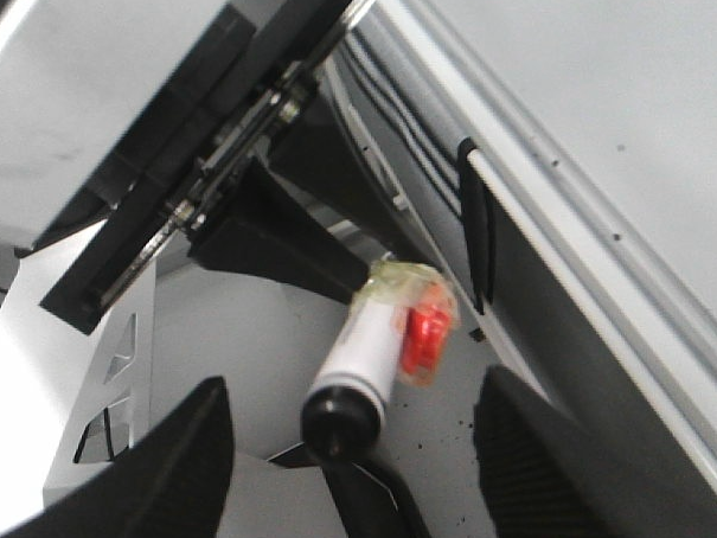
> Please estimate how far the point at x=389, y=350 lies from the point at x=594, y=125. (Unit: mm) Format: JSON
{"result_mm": 152}
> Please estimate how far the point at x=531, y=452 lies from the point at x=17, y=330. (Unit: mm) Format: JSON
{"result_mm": 442}
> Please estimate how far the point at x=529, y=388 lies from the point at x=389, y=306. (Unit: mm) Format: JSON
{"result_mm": 54}
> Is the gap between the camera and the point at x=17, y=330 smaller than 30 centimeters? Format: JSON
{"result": false}
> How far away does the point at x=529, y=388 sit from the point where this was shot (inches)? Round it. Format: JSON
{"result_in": 4}
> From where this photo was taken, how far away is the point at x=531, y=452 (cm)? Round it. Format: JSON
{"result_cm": 9}
